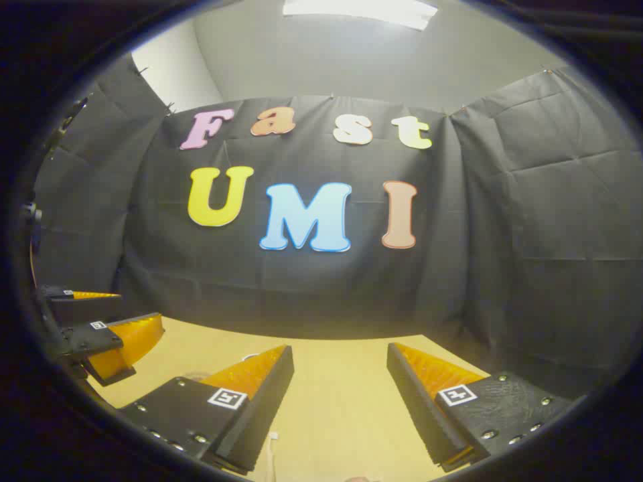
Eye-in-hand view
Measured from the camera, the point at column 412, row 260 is 824 mm away.
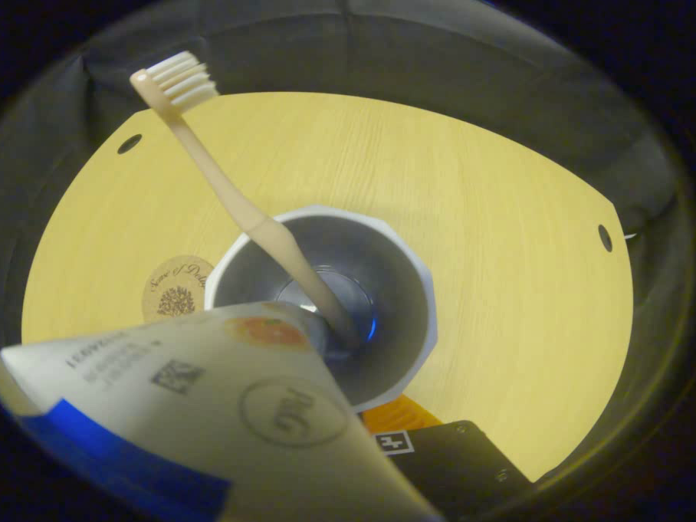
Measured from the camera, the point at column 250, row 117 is 276 mm away.
